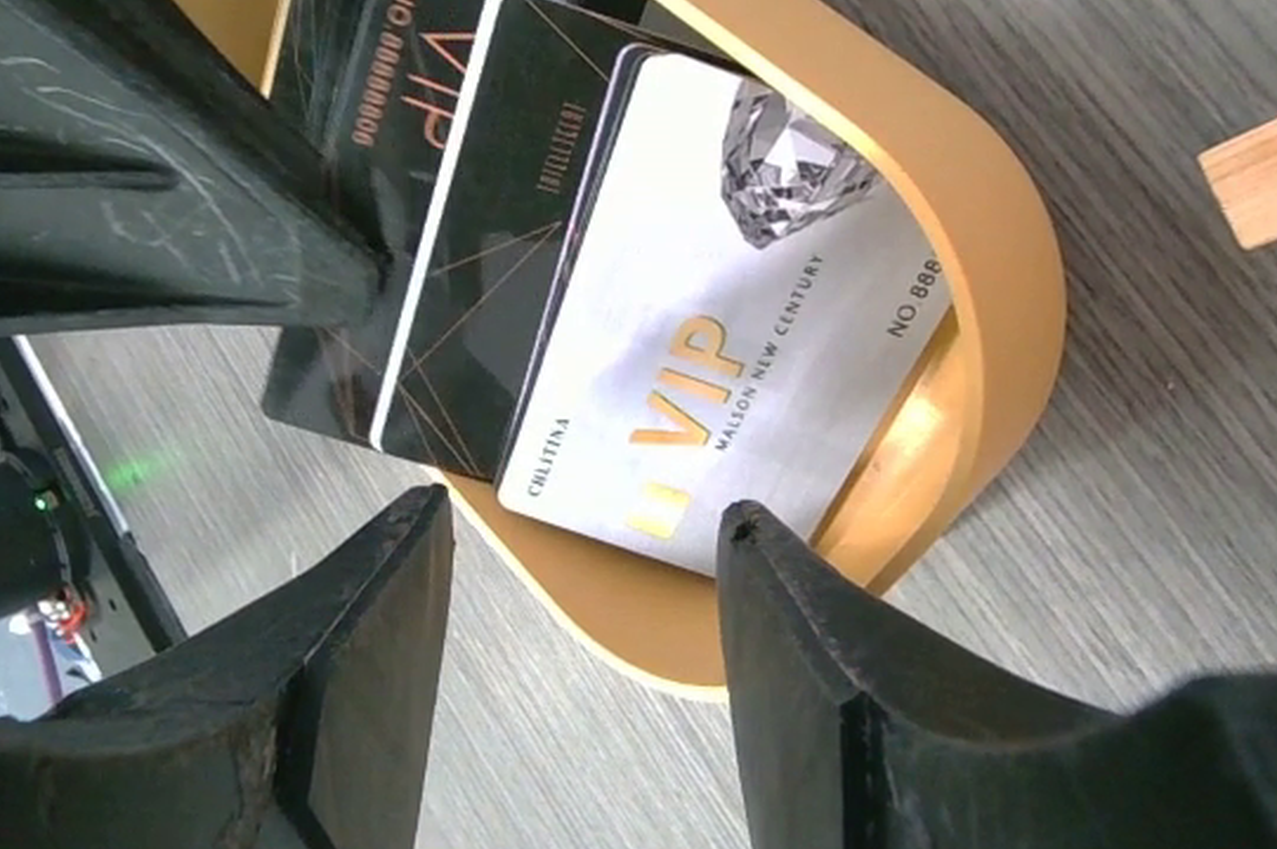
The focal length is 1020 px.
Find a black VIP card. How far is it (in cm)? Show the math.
Pixel: (423, 8)
Edge pixels: (332, 183), (426, 208)
Apparent size = √((426 − 332)² + (208 − 183)²) = 97 px
Actual size ≈ 1.6 cm
Depth = focal length × actual size ÷ apparent size = 1020 × 1.6 ÷ 97 = 16.8 cm
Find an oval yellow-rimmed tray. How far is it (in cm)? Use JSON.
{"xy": [638, 623], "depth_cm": 18.8}
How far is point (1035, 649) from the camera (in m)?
0.169
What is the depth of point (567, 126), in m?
0.153
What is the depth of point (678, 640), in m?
0.185
